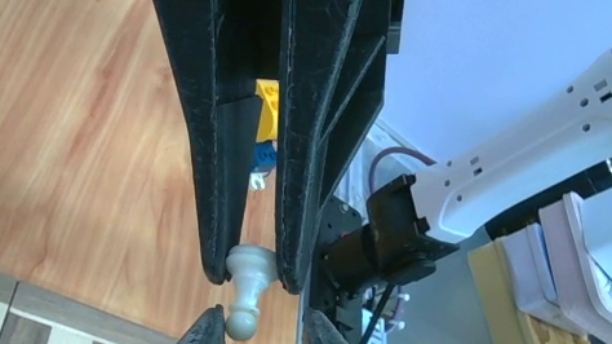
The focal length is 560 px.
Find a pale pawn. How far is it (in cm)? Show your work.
Pixel: (242, 292)
Opposite edges: (251, 245), (251, 338)
Size in pixels = 338 - 245 = 93 px
True size ≈ 2.4 cm
Distance from the camera = focal length * true size / size in pixels = 560 * 2.4 / 93 = 14.5 cm
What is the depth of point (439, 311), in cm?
74.2
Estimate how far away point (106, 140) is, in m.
0.491
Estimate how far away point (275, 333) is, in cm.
53.3
